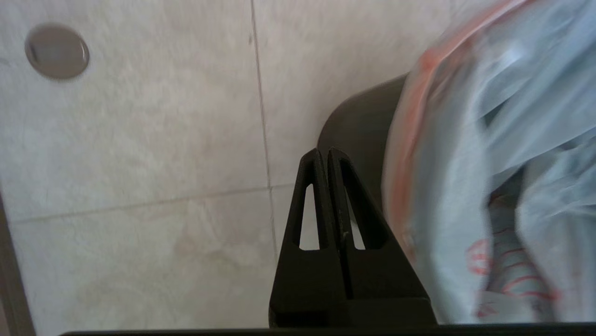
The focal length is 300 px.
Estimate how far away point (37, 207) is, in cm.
35.4
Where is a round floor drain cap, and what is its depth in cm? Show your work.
Pixel: (57, 51)
Edge pixels: (43, 75), (70, 28)
Size in the image = √((70 − 43)² + (75 − 28)²) = 54 px
Physical size ≈ 6.1 cm
Depth = focal length × physical size ÷ size in the image = 300 × 6.1 ÷ 54 = 33.9 cm
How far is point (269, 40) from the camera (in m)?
0.400
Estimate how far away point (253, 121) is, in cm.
40.8
